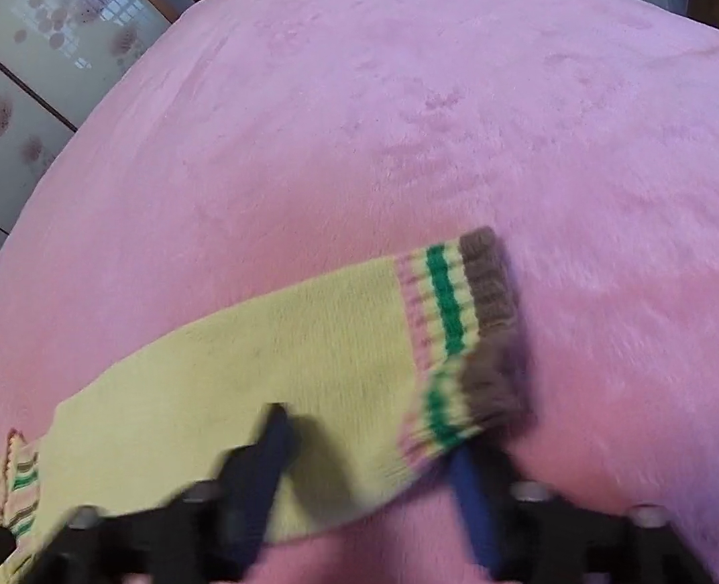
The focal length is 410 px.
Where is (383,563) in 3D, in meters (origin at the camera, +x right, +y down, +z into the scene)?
(0.006, 0.072, 0.092)

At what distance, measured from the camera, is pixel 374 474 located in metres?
0.104

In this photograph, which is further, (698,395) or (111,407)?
(111,407)

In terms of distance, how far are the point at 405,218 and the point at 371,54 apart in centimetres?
13.1

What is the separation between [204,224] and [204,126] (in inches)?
4.84

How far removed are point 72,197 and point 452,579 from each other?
2.179 ft

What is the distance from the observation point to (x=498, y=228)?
11.9 cm

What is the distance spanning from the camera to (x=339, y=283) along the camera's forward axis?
14.0 centimetres

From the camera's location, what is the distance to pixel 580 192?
0.359ft

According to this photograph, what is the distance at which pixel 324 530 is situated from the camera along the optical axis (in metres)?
0.105

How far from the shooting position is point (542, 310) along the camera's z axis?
10.1 centimetres

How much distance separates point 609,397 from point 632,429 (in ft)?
0.033

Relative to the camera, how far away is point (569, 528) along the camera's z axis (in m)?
0.059

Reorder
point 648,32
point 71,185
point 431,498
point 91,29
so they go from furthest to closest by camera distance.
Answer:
point 91,29
point 71,185
point 648,32
point 431,498

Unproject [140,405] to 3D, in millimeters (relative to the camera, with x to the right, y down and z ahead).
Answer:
(-103, 52, 168)

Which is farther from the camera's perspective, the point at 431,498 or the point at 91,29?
the point at 91,29

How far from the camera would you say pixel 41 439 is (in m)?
0.225

